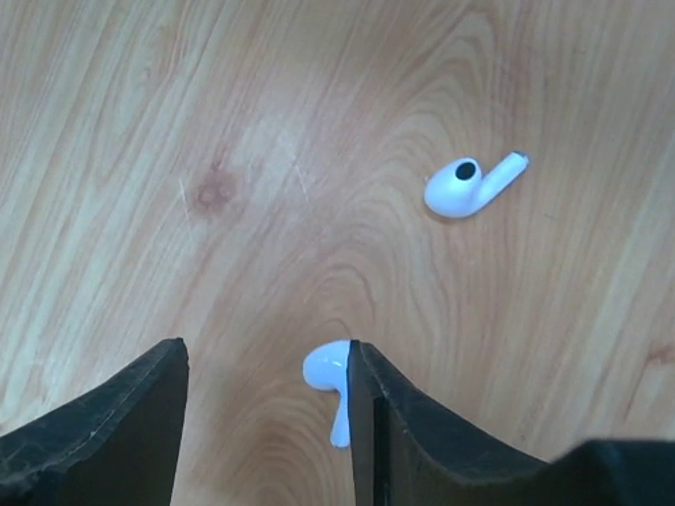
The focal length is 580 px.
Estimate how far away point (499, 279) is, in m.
0.17
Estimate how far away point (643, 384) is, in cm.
16.9
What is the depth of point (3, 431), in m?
0.18
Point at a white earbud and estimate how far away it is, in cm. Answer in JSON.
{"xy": [461, 191], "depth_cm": 17.0}
